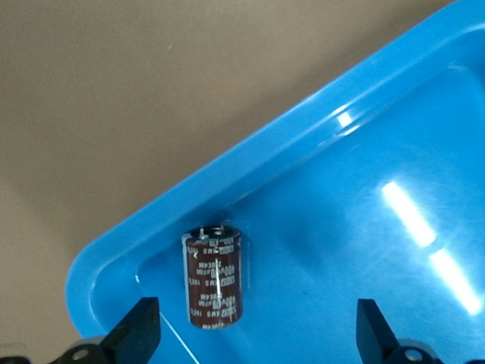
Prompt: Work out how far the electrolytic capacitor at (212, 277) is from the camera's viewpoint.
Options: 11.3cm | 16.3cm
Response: 16.3cm

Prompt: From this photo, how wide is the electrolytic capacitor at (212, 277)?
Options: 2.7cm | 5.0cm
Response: 2.7cm

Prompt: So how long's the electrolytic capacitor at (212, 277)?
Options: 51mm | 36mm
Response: 51mm

